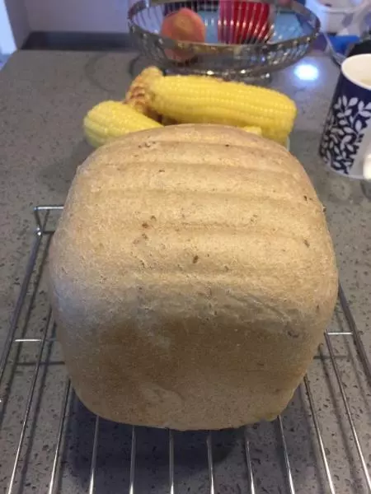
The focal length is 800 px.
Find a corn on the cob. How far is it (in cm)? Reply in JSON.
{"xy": [223, 104], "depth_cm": 74.8}
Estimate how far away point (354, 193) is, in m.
0.80
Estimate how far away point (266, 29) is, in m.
0.95
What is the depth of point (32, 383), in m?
0.60
